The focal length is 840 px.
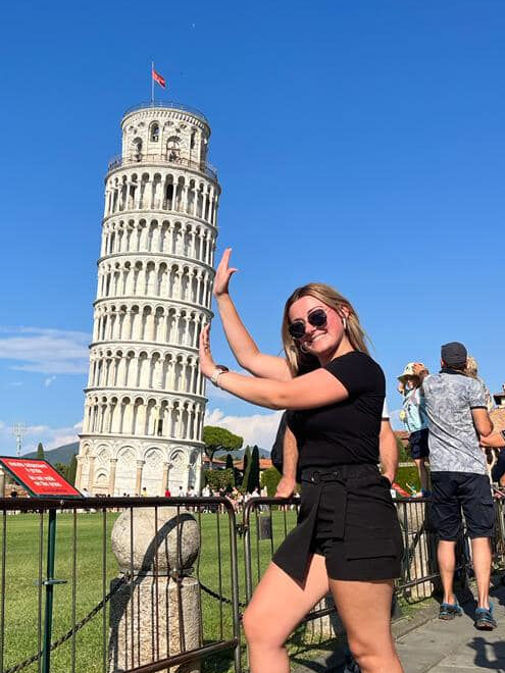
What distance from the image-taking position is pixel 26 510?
14.1 ft

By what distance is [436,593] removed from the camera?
946cm

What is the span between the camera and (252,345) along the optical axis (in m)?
3.84

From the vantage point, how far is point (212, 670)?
18.4ft

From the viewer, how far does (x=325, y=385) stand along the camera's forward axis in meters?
3.33

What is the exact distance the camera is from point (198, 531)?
16.0ft

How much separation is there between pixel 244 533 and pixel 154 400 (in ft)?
244

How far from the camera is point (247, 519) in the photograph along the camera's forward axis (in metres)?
5.24

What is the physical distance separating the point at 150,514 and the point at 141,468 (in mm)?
74424

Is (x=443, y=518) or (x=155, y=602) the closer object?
(x=155, y=602)

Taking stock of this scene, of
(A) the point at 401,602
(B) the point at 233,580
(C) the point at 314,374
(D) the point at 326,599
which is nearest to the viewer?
(C) the point at 314,374

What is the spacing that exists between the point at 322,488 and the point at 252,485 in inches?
2855

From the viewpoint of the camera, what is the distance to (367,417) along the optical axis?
3.43 meters

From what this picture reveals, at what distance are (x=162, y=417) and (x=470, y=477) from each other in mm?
72582

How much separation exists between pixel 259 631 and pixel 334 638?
3.59 meters

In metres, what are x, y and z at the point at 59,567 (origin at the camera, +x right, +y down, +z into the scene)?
(-2.78, 3.34, 11.94)

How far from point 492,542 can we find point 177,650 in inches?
314

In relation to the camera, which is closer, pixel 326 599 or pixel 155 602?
pixel 155 602

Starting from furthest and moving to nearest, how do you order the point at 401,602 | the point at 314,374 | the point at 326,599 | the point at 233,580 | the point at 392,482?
the point at 401,602, the point at 326,599, the point at 233,580, the point at 392,482, the point at 314,374

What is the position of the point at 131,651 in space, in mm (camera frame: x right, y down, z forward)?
(-678, 1762, 4638)

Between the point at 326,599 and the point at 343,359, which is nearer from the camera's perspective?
the point at 343,359

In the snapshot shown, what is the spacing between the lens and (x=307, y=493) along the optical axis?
344 centimetres

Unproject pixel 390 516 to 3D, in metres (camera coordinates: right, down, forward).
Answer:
(0.56, 0.73, 3.43)
